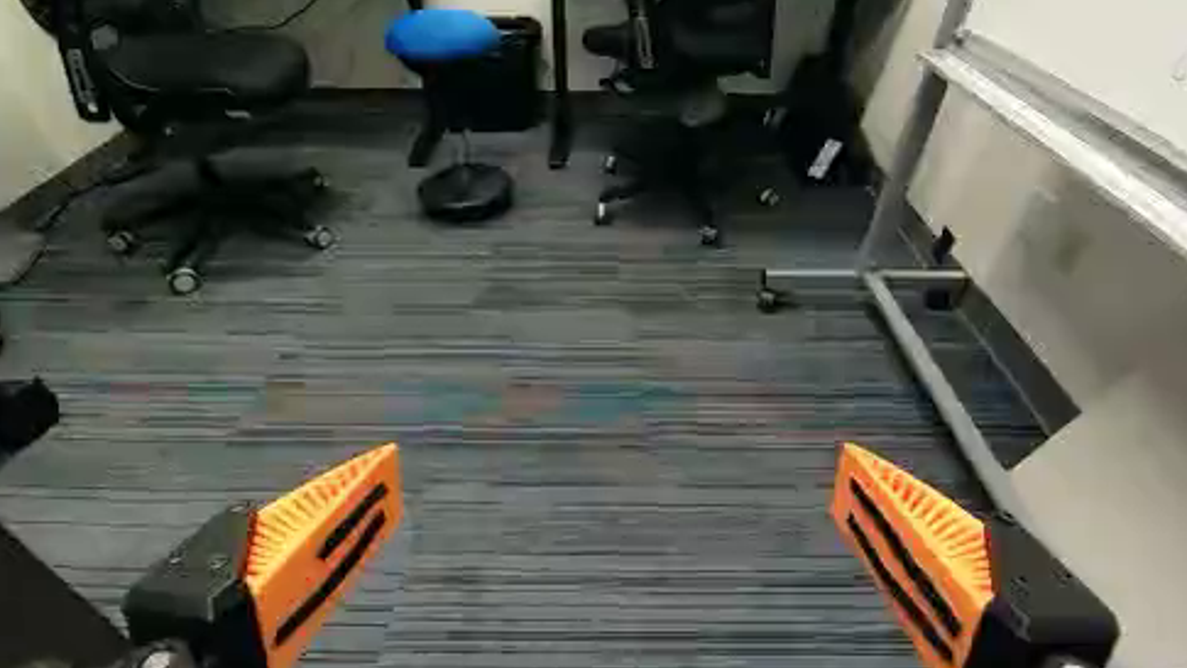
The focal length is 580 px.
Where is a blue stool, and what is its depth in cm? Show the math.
Pixel: (441, 45)
Opposite edges: (440, 11), (458, 221)
Size in the image = sqrt((458 - 440)^2 + (221 - 11)^2) = 211 px
Real size ≈ 59.3 cm
Distance = focal length * real size / size in the image = 580 * 59.3 / 211 = 163.0 cm
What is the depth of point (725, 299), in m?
1.631
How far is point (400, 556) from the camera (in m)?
1.046
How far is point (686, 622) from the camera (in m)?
0.967
